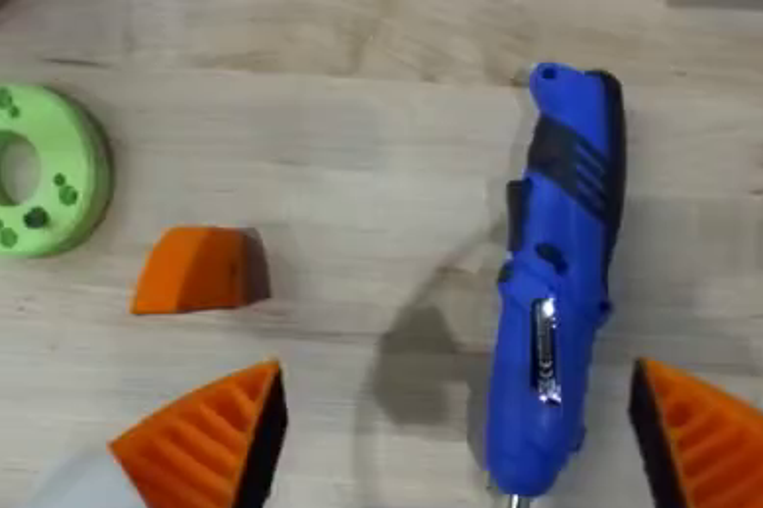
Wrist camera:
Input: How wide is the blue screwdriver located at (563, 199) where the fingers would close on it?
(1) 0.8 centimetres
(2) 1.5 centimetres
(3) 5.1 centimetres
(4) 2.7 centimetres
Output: (3)
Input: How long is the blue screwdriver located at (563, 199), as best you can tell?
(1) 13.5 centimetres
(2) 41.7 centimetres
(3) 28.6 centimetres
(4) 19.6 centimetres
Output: (4)
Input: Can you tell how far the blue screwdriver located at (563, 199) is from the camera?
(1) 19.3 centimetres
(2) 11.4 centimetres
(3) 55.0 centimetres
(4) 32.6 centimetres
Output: (4)
